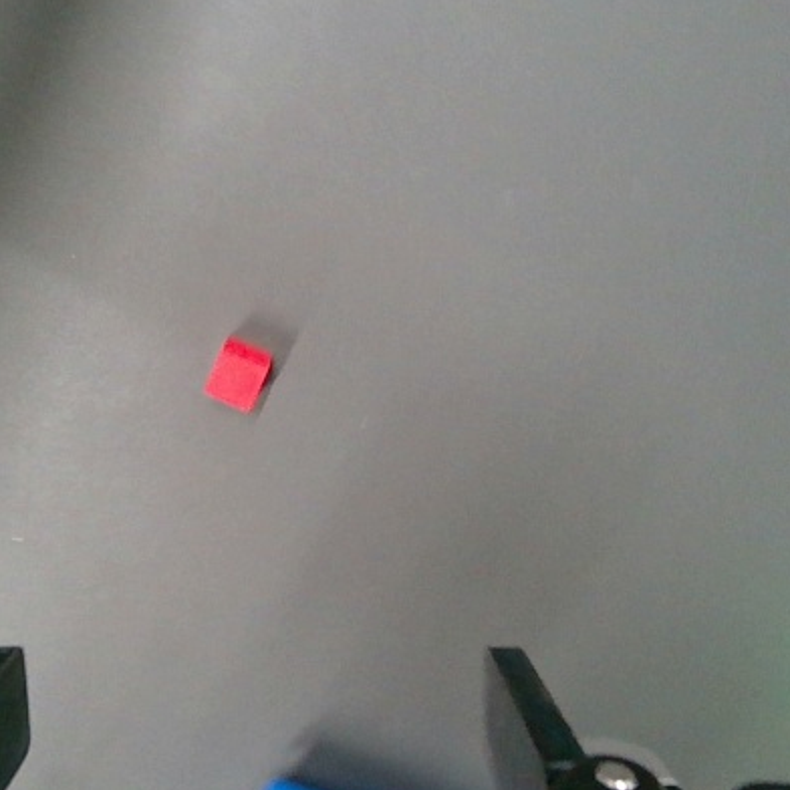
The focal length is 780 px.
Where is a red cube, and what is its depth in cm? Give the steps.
Pixel: (242, 367)
Opposite edges: (227, 403), (251, 346)
Apparent span = sqrt((251 - 227)^2 + (403 - 346)^2) = 62 px
Physical span: about 4.6 cm
Depth = focal length * physical span / apparent span = 780 * 4.6 / 62 = 57.9 cm
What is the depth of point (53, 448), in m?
0.607
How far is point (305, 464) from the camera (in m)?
0.603
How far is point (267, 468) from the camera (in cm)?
60.5
